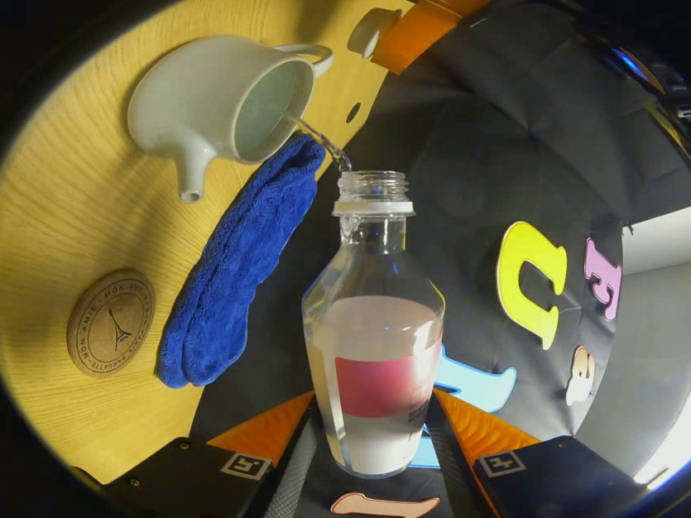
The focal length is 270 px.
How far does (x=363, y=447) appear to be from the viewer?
0.09m

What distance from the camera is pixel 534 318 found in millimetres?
568

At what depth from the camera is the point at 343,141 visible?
0.49 meters

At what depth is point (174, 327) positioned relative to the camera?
202 mm

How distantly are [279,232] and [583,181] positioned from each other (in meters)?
0.77

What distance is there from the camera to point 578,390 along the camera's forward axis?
0.55 m

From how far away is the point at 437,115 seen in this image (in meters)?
0.48

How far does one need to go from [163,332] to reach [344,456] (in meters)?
0.20

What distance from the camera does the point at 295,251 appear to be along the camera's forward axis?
52.2 centimetres

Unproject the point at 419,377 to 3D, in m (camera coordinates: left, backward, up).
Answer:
(-0.026, -0.083, -0.048)

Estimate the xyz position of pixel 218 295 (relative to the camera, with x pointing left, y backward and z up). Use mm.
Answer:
(129, -243, -39)

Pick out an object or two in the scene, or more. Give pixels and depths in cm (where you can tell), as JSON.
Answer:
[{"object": "clear water bottle", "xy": [374, 347]}, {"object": "thin stream", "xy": [320, 140]}, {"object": "teapot", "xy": [221, 98], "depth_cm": 7.1}, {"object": "coaster", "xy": [111, 323]}]

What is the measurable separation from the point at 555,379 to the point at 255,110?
3.131ft

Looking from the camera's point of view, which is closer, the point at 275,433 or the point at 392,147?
the point at 275,433

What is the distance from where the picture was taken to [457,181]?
52.8 cm

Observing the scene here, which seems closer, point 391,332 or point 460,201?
point 391,332

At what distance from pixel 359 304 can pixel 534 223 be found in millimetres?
660

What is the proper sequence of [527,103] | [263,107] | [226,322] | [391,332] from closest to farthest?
1. [391,332]
2. [263,107]
3. [226,322]
4. [527,103]
